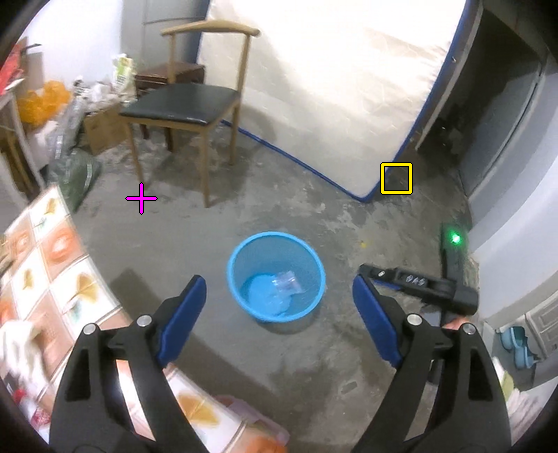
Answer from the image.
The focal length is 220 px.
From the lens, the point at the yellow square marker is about 138.1 centimetres away.
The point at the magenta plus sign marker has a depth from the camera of 83.5 centimetres.
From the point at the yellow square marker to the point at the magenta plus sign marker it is 159.4 centimetres.
